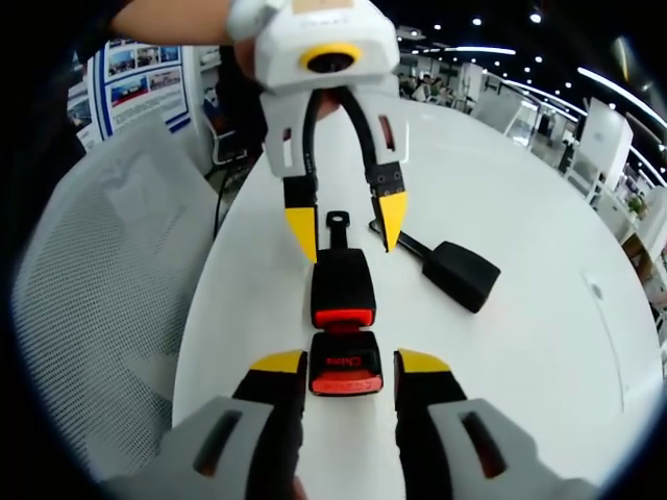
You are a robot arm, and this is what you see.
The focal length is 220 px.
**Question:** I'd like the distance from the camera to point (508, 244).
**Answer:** 24.9 centimeters

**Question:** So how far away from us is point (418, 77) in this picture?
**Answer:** 390.8 centimeters

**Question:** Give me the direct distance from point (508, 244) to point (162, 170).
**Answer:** 46.0 centimeters

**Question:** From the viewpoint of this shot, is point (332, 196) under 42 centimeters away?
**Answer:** yes

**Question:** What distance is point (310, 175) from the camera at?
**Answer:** 14.3 centimeters

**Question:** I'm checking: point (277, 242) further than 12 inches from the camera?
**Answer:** no

